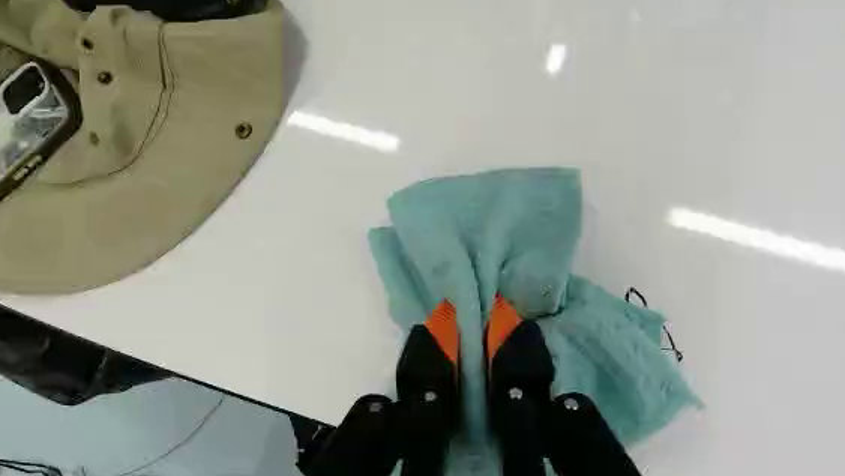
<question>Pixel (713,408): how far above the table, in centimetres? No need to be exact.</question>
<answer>Roughly 0 cm.</answer>
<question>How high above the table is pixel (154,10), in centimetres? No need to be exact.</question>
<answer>Roughly 4 cm.</answer>
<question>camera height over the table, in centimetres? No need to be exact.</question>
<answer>Roughly 22 cm.</answer>
